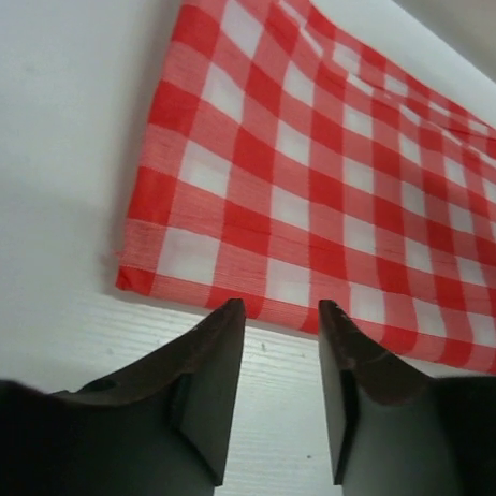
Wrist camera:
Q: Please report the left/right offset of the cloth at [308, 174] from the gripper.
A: 1.0 cm to the right
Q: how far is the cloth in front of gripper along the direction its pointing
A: 16.3 cm
